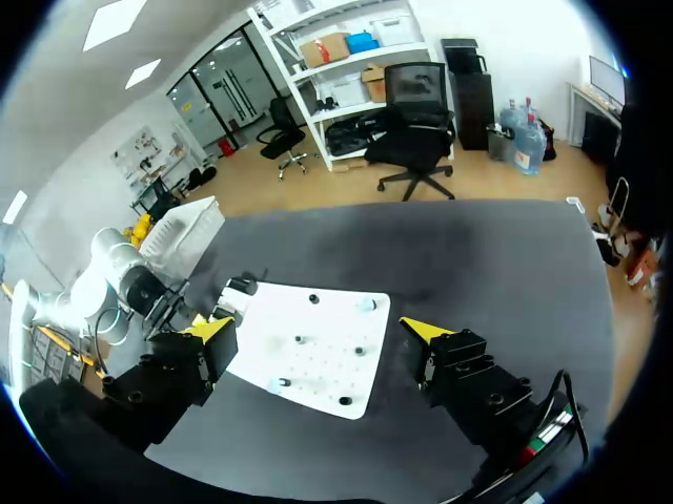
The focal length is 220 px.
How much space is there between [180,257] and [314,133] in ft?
5.677

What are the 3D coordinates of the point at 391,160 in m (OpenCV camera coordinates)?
(0.385, -0.482, 1.166)

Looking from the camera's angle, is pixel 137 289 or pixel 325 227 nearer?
pixel 137 289

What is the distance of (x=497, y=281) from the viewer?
0.215 m

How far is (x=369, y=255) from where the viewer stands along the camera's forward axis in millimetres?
326

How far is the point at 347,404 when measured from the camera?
0.616 ft

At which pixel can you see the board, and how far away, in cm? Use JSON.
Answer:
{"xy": [317, 358], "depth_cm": 24.5}

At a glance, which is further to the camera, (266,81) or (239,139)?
(239,139)

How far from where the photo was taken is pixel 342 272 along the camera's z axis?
325 millimetres

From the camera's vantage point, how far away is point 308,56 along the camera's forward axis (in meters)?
1.191

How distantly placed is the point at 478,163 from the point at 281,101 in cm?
205.5

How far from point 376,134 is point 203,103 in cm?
394.4

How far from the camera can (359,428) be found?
0.174 m

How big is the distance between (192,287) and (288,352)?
0.324 m

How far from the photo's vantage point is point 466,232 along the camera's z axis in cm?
28.1

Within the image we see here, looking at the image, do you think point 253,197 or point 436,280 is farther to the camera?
point 253,197

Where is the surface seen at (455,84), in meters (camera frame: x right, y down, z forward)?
(1.017, -1.237, 1.153)

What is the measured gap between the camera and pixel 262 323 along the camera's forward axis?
0.308m
